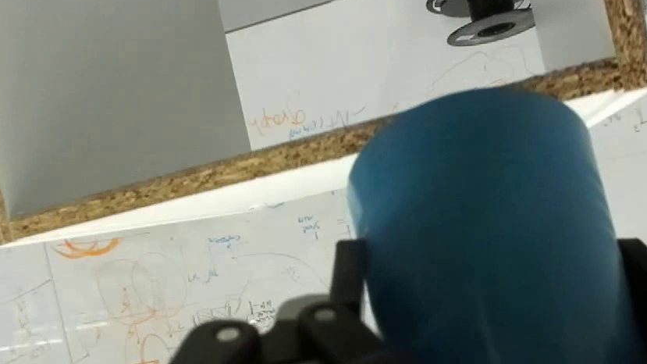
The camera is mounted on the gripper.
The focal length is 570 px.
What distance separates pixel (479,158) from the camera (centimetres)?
13.4 cm
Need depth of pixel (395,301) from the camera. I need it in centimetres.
13.5 cm
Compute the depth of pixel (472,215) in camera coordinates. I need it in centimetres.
12.9 cm
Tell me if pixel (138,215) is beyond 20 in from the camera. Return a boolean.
false
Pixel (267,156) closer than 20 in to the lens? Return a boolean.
true
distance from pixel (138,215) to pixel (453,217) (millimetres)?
204 mm
